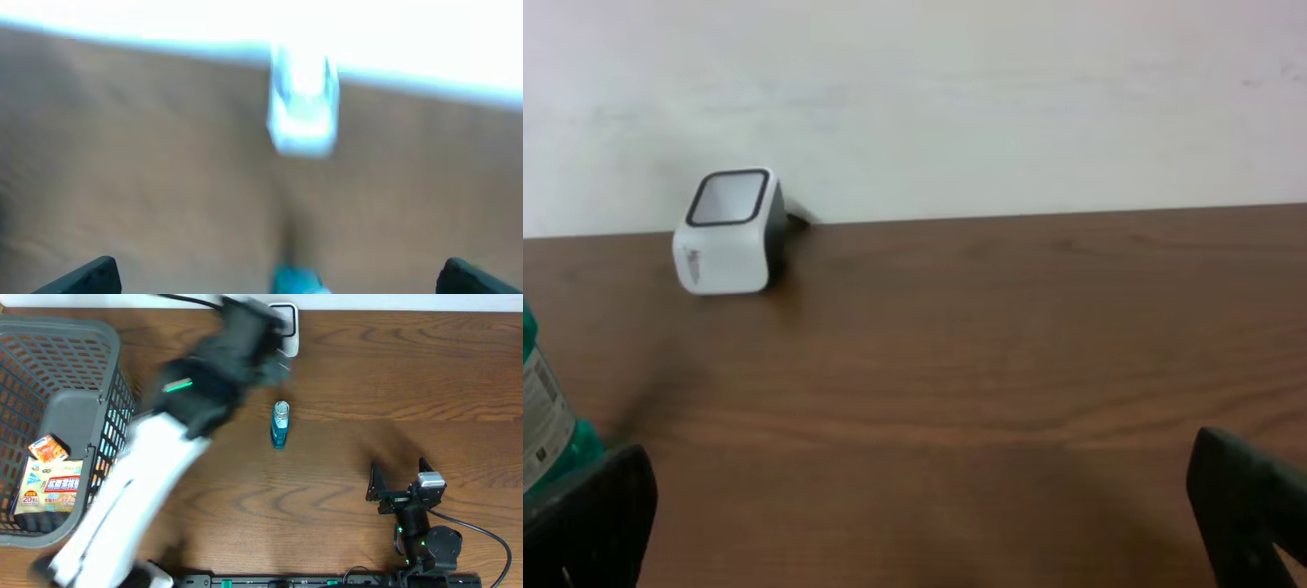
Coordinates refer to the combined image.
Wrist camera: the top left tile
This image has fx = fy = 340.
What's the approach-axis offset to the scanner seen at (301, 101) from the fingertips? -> 40.2 cm
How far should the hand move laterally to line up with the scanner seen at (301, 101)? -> right by 3.7 cm
